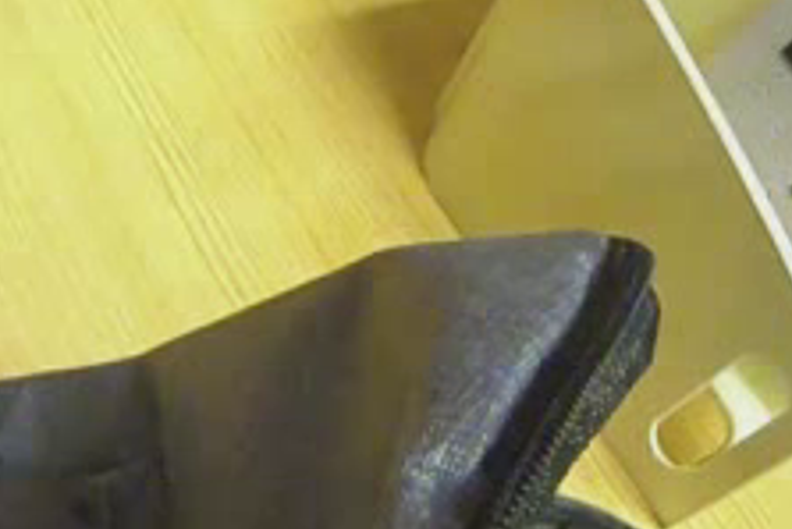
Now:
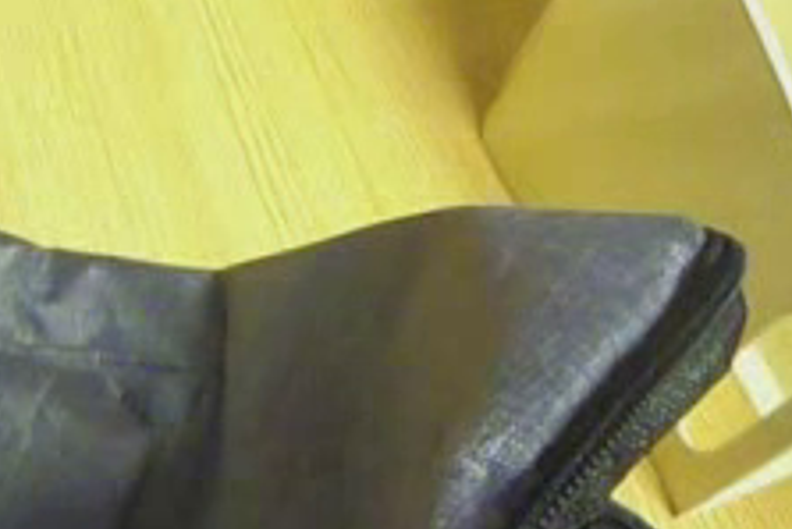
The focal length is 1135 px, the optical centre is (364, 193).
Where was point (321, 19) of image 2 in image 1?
[244, 72]
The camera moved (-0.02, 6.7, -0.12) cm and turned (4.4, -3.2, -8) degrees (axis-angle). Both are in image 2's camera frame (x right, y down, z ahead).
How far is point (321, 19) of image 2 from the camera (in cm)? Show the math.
In image 1: (244, 72)
Lens distortion: too large to triangulate
Depth by eye ≈ 54.0 cm
